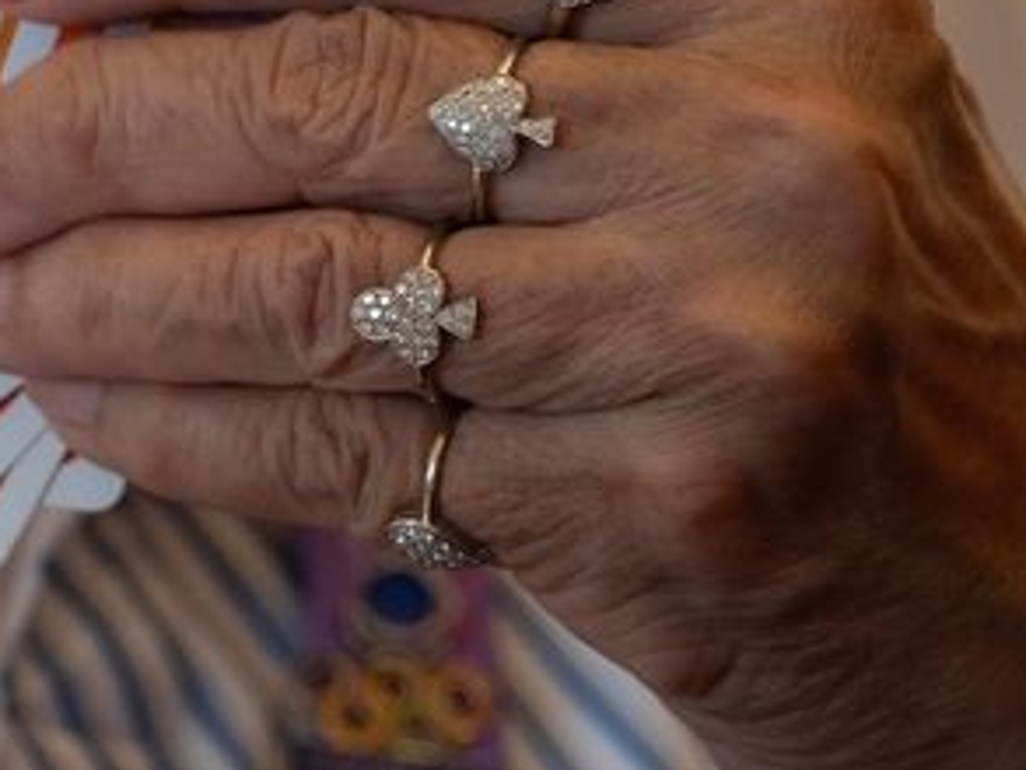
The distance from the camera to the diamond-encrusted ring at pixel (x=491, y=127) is 22 inches.
